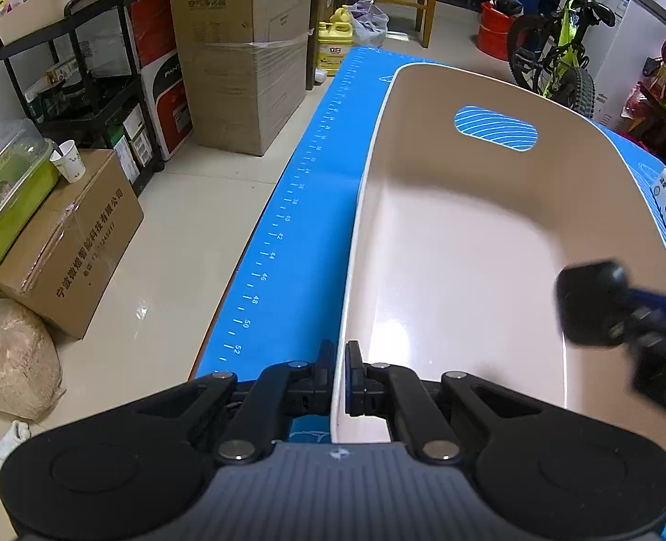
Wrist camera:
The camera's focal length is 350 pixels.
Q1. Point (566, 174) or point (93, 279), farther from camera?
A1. point (93, 279)

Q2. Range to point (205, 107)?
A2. 0.898 m

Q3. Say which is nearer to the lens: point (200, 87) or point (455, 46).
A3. point (200, 87)

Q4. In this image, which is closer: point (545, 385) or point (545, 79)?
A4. point (545, 385)

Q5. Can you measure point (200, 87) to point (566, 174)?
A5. 0.929 m

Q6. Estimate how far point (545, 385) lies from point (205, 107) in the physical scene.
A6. 1.034 m

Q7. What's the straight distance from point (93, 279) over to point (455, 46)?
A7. 2.148 m

